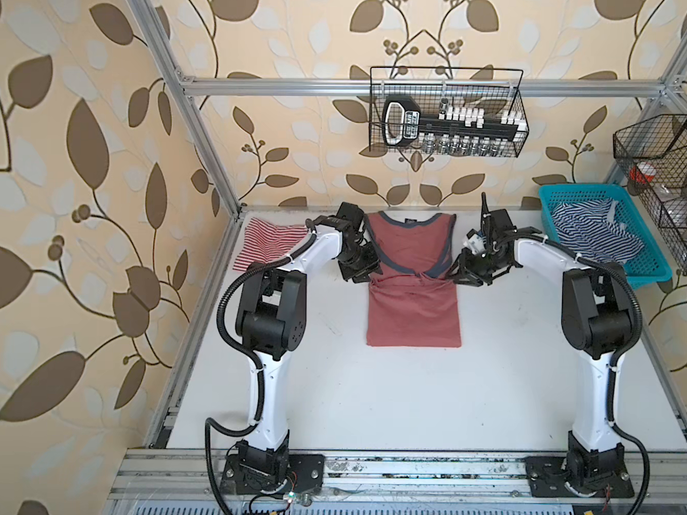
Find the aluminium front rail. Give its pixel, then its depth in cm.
(180, 476), 77.0 cm
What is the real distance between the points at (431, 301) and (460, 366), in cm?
17.9
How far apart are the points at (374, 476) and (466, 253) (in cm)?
52.5
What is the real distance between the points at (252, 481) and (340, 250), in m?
0.453
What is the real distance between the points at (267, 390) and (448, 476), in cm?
42.0
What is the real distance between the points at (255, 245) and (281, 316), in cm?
57.7
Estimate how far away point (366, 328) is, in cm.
95.4
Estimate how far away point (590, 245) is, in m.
1.097
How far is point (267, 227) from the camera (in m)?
1.152
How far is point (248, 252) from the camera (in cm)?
107.6
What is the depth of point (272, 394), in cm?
61.1
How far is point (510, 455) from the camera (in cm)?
78.1
